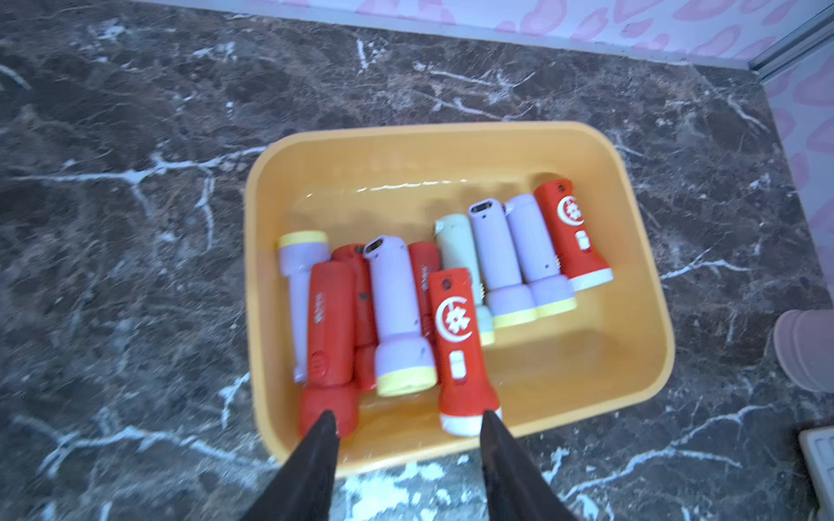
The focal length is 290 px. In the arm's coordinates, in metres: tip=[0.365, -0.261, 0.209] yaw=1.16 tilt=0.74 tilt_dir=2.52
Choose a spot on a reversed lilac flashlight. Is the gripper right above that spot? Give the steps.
Reversed lilac flashlight: at (301, 271)
Where the gripper would land: (376, 374)
Gap right in the picture ≈ -0.065 m
Gap up in the picture ≈ 0.079 m
Picture right, in the arm's axes = (cos(yaw), sin(yaw)) = (cos(1.16), sin(1.16)) = (0.399, 0.917)
Picture up, in the arm's axes = (-sin(yaw), cos(yaw)) = (-0.917, 0.399)
Move = gap right × picture right + gap up × picture up = -0.065 × (0.399, 0.917) + 0.079 × (-0.917, 0.399) = (-0.098, -0.028) m
Goal = tip + move = (0.365, -0.261) + (-0.098, -0.028) = (0.267, -0.289) m
Distance to move = √((-0.098)² + (-0.028)²) = 0.102 m
Lined up (within 0.02 m)? 0.102 ≥ 0.02, so no
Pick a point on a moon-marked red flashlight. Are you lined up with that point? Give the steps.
Moon-marked red flashlight: at (455, 334)
Where the gripper would land: (376, 374)
Gap right in the picture ≈ 0.061 m
Gap up in the picture ≈ 0.028 m
Picture right, in the arm's axes = (cos(yaw), sin(yaw)) = (cos(1.16), sin(1.16)) = (0.399, 0.917)
Picture up, in the arm's axes = (-sin(yaw), cos(yaw)) = (-0.917, 0.399)
Move = gap right × picture right + gap up × picture up = 0.061 × (0.399, 0.917) + 0.028 × (-0.917, 0.399) = (-0.001, 0.067) m
Goal = tip + move = (0.365, -0.261) + (-0.001, 0.067) = (0.364, -0.194) m
Distance to move = √((-0.001)² + 0.067²) = 0.067 m
Lined up (within 0.02 m)? 0.067 ≥ 0.02, so no
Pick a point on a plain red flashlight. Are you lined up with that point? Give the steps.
Plain red flashlight: at (329, 325)
Where the gripper would land: (376, 374)
Gap right in the picture ≈ -0.037 m
Gap up in the picture ≈ 0.034 m
Picture right, in the arm's axes = (cos(yaw), sin(yaw)) = (cos(1.16), sin(1.16)) = (0.399, 0.917)
Picture up, in the arm's axes = (-sin(yaw), cos(yaw)) = (-0.917, 0.399)
Move = gap right × picture right + gap up × picture up = -0.037 × (0.399, 0.917) + 0.034 × (-0.917, 0.399) = (-0.046, -0.020) m
Goal = tip + move = (0.365, -0.261) + (-0.046, -0.020) = (0.319, -0.281) m
Distance to move = √((-0.046)² + (-0.020)²) = 0.050 m
Lined up (within 0.02 m)? 0.050 ≥ 0.02, so no
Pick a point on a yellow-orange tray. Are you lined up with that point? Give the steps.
Yellow-orange tray: at (406, 130)
Where the gripper would land: (376, 374)
Gap right in the picture ≈ 0.021 m
Gap up in the picture ≈ 0.192 m
Picture right, in the arm's axes = (cos(yaw), sin(yaw)) = (cos(1.16), sin(1.16)) = (0.399, 0.917)
Picture up, in the arm's axes = (-sin(yaw), cos(yaw)) = (-0.917, 0.399)
Move = gap right × picture right + gap up × picture up = 0.021 × (0.399, 0.917) + 0.192 × (-0.917, 0.399) = (-0.168, 0.096) m
Goal = tip + move = (0.365, -0.261) + (-0.168, 0.096) = (0.197, -0.165) m
Distance to move = √((-0.168)² + 0.096²) = 0.193 m
Lined up (within 0.02 m)? 0.193 ≥ 0.02, so no
